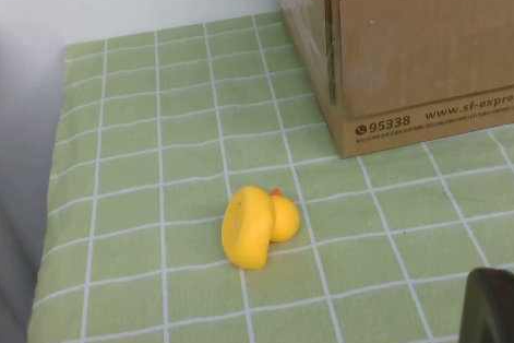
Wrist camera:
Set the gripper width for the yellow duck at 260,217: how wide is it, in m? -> 0.051
